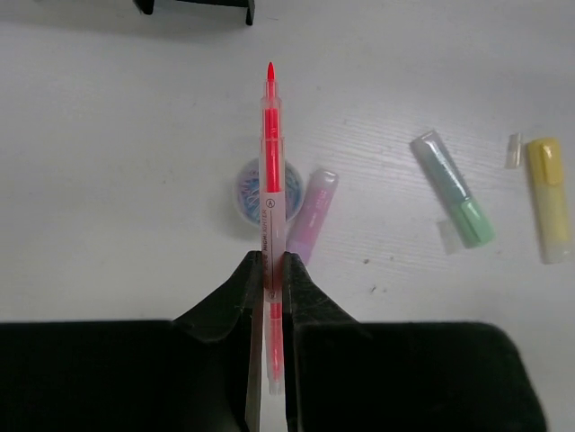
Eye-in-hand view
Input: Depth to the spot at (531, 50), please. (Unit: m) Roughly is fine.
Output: 0.34 m
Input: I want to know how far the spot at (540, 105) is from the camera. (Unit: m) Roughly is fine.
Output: 0.34 m
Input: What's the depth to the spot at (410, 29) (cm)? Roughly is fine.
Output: 34 cm
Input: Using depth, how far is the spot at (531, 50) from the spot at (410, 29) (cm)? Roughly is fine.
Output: 12 cm
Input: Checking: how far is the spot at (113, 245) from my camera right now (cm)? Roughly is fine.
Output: 33 cm
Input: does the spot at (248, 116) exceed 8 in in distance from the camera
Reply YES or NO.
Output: YES
